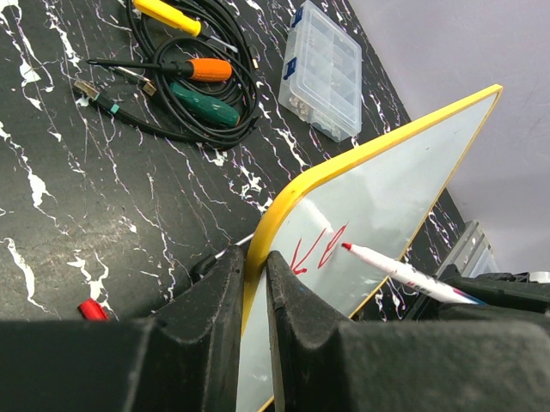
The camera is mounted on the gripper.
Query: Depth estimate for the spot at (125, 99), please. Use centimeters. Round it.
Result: 37cm
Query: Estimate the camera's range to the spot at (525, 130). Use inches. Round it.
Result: 28in
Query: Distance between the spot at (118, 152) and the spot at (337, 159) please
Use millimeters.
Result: 267mm
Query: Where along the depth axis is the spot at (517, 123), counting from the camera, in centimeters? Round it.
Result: 72cm
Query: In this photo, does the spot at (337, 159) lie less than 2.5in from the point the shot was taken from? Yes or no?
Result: no
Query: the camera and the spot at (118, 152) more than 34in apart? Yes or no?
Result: no
